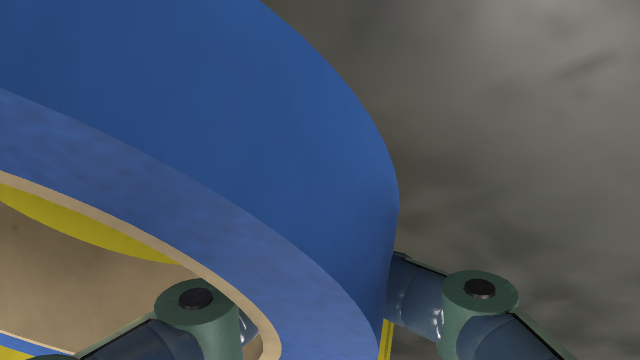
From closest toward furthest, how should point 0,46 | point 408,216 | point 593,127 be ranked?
point 0,46 < point 593,127 < point 408,216

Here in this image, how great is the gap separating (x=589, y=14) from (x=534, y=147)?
0.05 meters

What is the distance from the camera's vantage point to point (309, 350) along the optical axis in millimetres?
83

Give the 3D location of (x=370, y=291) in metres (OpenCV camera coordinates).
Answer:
(0.007, 0.014, 0.070)

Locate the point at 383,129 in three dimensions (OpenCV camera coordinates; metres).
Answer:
(0.019, -0.015, 0.164)

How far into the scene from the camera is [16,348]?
12.9 centimetres

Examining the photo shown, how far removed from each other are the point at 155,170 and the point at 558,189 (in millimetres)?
152

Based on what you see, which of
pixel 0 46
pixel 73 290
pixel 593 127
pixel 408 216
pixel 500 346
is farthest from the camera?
pixel 408 216

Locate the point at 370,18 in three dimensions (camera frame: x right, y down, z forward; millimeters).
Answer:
(12, -39, 132)

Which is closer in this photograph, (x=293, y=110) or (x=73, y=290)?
(x=293, y=110)

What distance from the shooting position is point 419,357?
32.5cm

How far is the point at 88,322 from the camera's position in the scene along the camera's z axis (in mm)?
124

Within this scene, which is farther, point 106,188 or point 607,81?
point 607,81

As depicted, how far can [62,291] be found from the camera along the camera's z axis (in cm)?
12.5

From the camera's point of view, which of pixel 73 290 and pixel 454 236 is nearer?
pixel 73 290

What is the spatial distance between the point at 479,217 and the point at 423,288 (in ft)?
0.40

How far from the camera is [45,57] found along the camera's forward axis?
46mm

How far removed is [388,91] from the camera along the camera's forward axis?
15.1 cm

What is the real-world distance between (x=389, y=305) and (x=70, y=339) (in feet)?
0.26

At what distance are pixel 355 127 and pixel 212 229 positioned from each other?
2.4 centimetres

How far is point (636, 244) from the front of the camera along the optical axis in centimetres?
18.6

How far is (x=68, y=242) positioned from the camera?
0.13m

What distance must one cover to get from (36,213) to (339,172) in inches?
6.69
